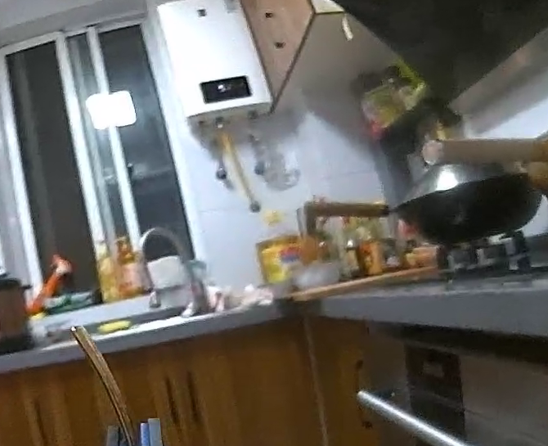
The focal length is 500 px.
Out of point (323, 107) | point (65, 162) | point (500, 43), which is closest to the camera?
point (500, 43)

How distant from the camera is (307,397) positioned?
4.734 feet

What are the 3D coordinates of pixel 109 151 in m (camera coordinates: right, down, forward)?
(-0.718, -0.332, 2.162)

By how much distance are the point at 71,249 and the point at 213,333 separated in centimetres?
96.3

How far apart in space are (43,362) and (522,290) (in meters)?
1.306

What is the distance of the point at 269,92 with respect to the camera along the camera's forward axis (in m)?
1.994

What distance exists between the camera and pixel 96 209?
2.105 meters

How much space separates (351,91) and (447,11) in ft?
2.811

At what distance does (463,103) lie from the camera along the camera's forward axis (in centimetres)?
135.8

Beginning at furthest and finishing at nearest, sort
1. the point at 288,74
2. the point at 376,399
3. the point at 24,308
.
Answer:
the point at 288,74 > the point at 24,308 > the point at 376,399

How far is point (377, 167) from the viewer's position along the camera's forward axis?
189.9cm

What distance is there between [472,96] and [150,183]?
1408 mm

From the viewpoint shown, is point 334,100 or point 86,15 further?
point 86,15

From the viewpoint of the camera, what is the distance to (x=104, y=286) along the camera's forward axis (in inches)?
77.20

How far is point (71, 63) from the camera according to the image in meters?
2.205

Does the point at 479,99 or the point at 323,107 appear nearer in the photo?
the point at 479,99

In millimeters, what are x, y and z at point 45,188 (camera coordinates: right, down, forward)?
(-1001, -177, 2084)

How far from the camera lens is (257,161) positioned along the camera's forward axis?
208.1 cm

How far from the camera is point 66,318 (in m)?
1.813

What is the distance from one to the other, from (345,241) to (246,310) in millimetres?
530

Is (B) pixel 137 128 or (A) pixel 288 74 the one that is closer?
(A) pixel 288 74

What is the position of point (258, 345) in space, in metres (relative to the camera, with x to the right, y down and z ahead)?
(-0.042, 0.354, 1.440)

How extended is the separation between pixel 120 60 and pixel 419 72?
1475mm
